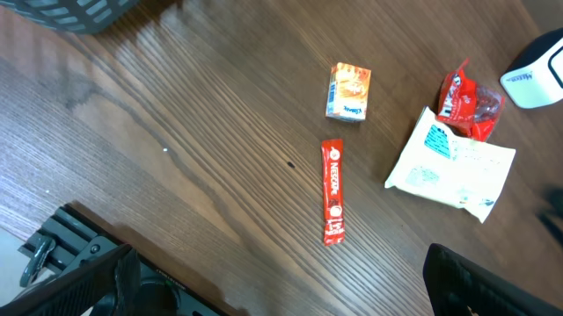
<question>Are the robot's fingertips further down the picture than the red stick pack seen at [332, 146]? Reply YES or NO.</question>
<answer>YES</answer>
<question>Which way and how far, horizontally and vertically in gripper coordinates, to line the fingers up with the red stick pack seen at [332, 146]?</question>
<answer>right by 74 mm / down by 93 mm</answer>
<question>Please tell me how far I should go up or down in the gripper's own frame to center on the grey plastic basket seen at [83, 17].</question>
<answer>up by 75 mm</answer>
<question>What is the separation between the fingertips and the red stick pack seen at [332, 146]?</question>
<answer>roughly 331 mm</answer>
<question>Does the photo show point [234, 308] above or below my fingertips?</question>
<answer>below</answer>
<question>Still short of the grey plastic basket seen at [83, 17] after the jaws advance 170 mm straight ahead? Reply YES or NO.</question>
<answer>YES</answer>
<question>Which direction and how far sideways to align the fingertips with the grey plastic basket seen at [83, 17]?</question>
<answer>left by 190 mm</answer>
